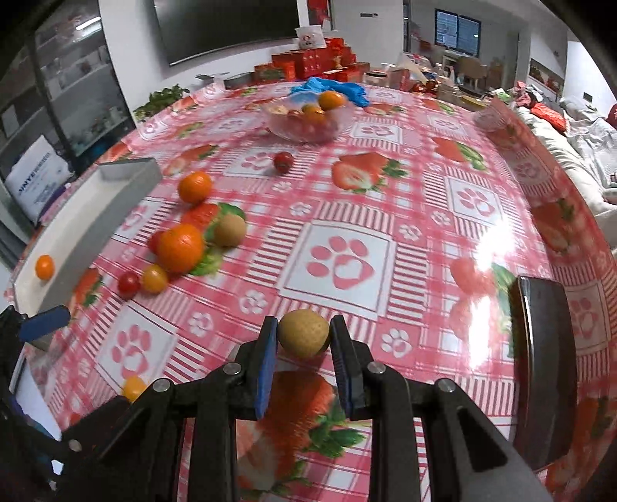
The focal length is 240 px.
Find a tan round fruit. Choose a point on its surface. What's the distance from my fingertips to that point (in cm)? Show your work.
Where the fingertips would meet: pixel (304, 329), depth ≈ 12.9 cm
Tan round fruit: pixel (304, 333), depth ≈ 10.5 cm
Ahead = object depth − fingertip depth = 10.5 − 12.9 = -2.4 cm
Right of the fingertips ≈ 0.0 cm
Down from the fingertips ≈ -0.5 cm
Total distance = √(ahead² + right² + down²) = √((-2.4)² + 0.0² + (-0.5)²) = 2.5 cm
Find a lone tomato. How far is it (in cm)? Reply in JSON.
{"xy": [284, 161], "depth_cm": 23.2}
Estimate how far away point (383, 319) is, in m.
0.142
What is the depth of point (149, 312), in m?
0.159
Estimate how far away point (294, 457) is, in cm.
9.7
